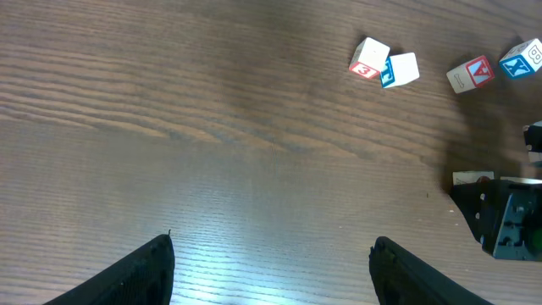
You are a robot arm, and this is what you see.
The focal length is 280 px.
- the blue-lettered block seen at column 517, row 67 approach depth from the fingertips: 280 millimetres.
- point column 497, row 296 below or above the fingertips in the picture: Below.
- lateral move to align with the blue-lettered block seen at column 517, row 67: Right: 302 millimetres.
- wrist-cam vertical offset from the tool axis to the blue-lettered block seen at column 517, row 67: Up: 19 millimetres.
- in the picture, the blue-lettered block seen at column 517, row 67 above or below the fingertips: Above.
